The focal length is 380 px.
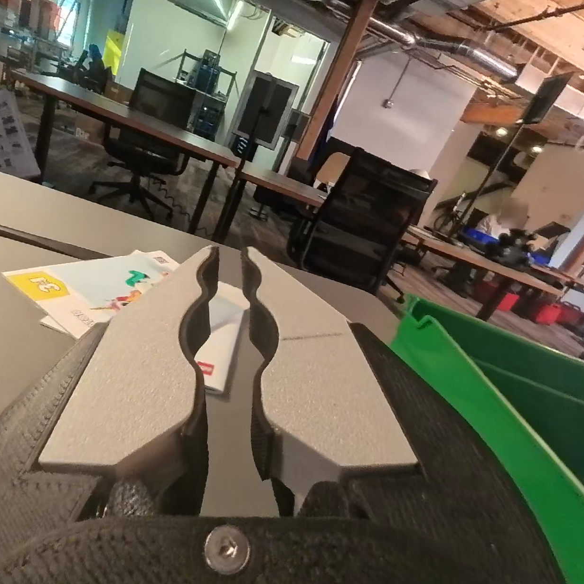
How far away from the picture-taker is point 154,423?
0.068 metres

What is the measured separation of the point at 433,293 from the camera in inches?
188.93

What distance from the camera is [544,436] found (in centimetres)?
30.6

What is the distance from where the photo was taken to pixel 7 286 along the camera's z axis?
237mm

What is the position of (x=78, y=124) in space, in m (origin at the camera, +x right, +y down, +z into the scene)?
(-2.760, -2.153, 4.416)

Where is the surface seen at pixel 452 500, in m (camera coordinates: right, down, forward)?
(0.023, 0.032, 0.065)

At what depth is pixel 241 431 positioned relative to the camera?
0.745ft

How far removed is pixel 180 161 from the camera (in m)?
2.796

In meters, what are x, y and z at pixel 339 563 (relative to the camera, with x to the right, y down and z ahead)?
(0.005, 0.034, 0.051)

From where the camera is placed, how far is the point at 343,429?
73 millimetres

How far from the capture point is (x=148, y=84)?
269.9 centimetres

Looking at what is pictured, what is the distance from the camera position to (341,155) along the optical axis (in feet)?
8.023
